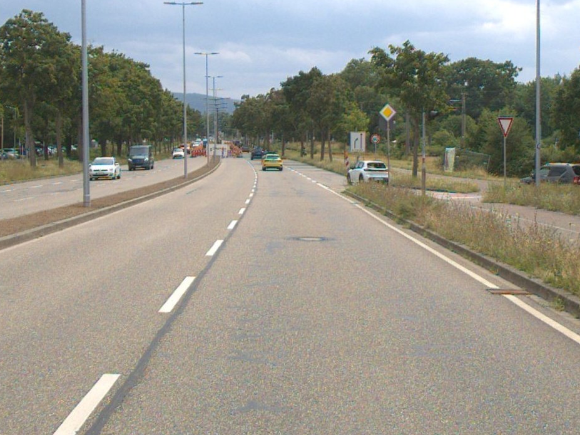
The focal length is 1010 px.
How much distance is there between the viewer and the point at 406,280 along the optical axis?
1293 centimetres

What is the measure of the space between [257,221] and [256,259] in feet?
29.2

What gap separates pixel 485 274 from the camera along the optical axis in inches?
541

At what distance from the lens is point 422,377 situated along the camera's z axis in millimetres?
7248

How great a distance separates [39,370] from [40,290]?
14.6ft

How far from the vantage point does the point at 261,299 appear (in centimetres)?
1105

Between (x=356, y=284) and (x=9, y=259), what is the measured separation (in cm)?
557

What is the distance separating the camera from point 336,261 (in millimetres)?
15357

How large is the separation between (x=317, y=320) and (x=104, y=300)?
2.57 meters

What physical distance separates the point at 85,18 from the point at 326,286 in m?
17.8

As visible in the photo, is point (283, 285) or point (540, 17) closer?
point (283, 285)

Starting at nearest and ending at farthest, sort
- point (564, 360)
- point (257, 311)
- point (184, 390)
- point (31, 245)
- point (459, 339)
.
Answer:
point (184, 390) → point (564, 360) → point (459, 339) → point (257, 311) → point (31, 245)

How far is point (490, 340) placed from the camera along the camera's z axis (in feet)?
28.2

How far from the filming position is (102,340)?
8582 millimetres

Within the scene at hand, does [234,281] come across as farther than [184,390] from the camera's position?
Yes

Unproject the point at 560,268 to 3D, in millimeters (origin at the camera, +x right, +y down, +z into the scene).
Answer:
(3147, 566, 11719)

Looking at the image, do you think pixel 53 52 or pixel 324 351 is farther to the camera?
pixel 53 52

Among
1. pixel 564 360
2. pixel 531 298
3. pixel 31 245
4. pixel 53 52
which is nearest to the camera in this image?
pixel 564 360

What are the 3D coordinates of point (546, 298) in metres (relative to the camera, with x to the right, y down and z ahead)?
(2.82, 0.85, 11.11)

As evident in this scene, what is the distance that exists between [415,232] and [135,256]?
25.9ft

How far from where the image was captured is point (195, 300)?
1095 cm

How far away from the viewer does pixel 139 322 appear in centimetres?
957

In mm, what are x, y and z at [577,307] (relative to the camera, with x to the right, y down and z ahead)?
(2941, 877, 10331)
